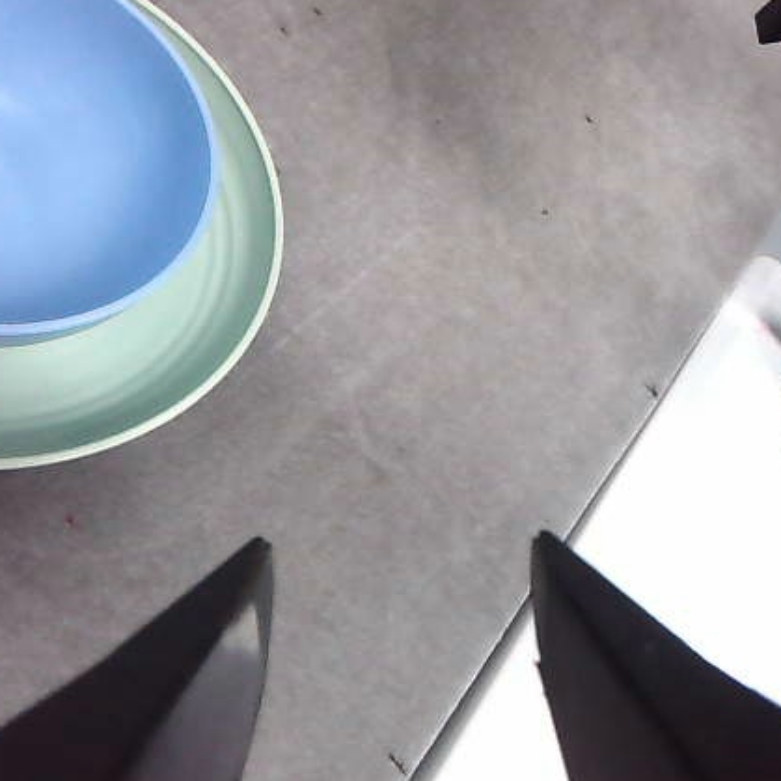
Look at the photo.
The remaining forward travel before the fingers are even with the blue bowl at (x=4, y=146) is 0.182 m.
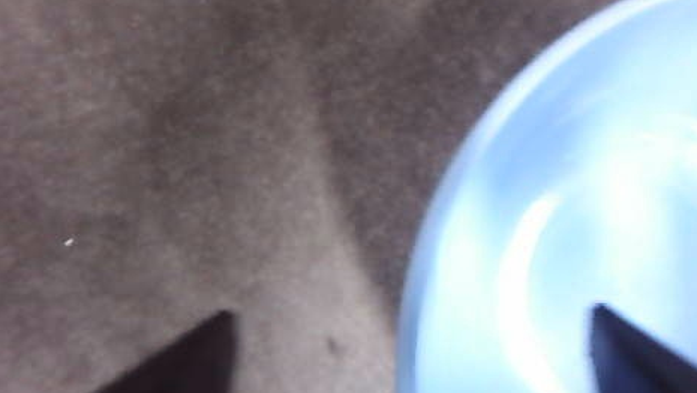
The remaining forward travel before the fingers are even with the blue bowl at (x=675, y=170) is 0.049 m.
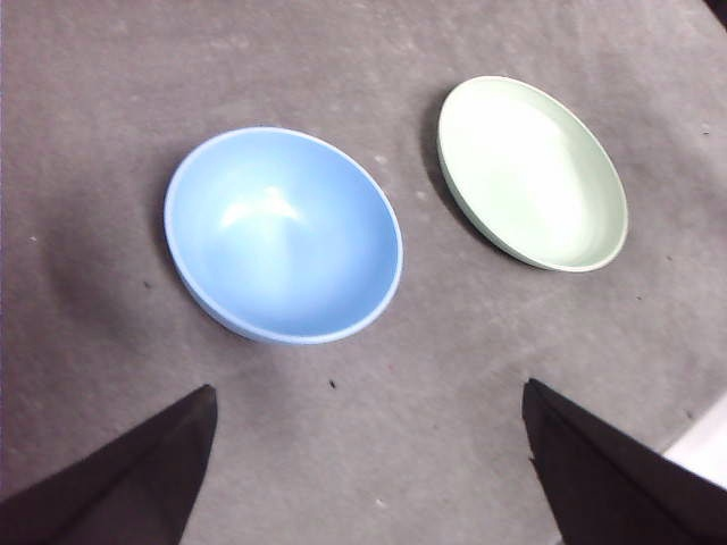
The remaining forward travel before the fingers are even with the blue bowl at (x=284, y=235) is 0.225 m.
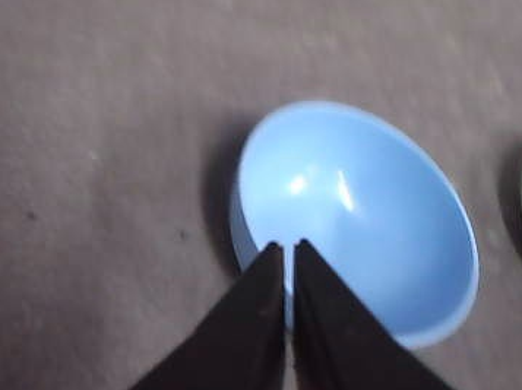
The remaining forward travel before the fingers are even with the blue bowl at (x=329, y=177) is 0.242 m.
